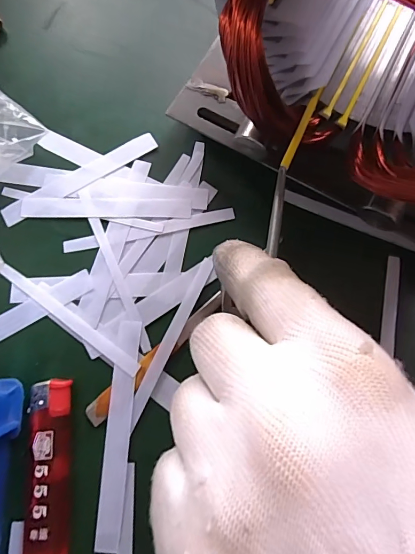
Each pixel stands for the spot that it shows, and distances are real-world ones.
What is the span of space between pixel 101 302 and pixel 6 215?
0.279ft

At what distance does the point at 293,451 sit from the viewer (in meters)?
0.098

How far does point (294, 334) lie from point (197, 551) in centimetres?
5.3

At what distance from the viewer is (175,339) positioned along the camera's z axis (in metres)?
0.236

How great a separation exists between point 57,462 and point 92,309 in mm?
77

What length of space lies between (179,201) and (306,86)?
109 mm

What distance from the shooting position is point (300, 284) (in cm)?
12.6

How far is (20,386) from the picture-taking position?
23.1 cm

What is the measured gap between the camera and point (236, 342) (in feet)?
0.401

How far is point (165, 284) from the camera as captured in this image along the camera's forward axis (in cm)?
24.3

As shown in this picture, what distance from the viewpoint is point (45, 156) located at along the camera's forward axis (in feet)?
0.827

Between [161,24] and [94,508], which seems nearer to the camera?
[94,508]

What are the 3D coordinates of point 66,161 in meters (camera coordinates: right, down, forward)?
(-0.096, -0.080, 0.252)

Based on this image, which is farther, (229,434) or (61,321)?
(61,321)

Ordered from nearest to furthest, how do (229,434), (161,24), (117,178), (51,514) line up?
(229,434), (51,514), (117,178), (161,24)

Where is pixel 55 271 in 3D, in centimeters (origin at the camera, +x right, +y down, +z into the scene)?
(-9.4, -0.6, 24.2)

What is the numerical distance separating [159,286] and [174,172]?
75mm

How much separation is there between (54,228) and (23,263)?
0.027 metres

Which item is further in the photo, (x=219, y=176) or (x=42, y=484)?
(x=219, y=176)

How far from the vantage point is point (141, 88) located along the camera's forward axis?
262mm

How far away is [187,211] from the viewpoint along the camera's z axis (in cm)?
24.9

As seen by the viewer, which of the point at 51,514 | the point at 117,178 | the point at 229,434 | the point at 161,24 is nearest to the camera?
the point at 229,434

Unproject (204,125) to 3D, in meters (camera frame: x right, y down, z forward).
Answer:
(-0.002, -0.094, 0.227)
